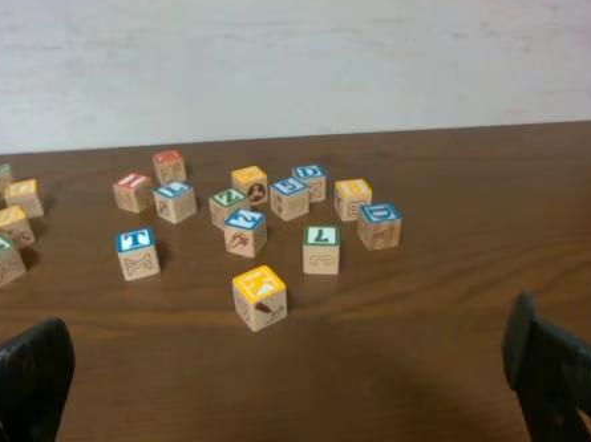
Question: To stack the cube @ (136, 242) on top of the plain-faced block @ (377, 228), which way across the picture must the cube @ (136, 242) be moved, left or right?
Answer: right

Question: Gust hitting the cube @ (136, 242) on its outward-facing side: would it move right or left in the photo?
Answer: right

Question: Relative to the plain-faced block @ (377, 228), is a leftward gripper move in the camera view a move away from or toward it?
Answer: away from

